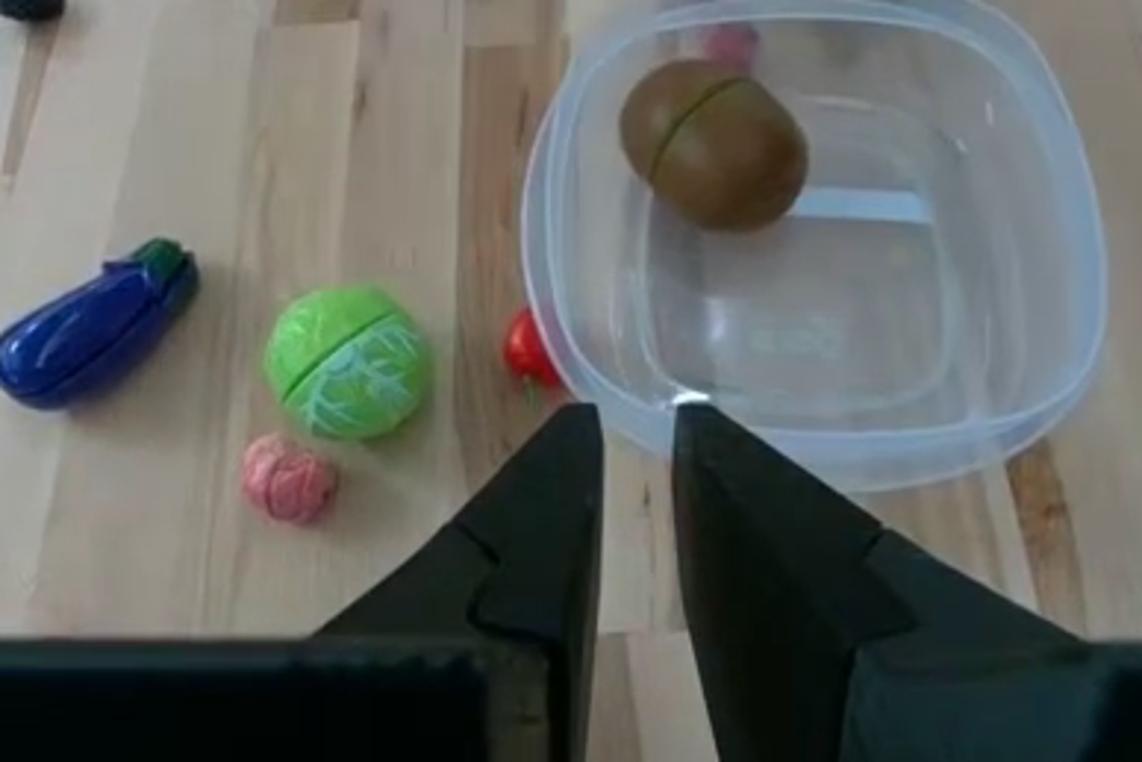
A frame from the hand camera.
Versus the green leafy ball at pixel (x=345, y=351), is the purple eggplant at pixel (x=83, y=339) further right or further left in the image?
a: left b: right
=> a: left
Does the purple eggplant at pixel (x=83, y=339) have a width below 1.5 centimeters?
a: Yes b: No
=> b: No
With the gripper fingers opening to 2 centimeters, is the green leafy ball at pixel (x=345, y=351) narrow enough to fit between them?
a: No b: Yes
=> a: No
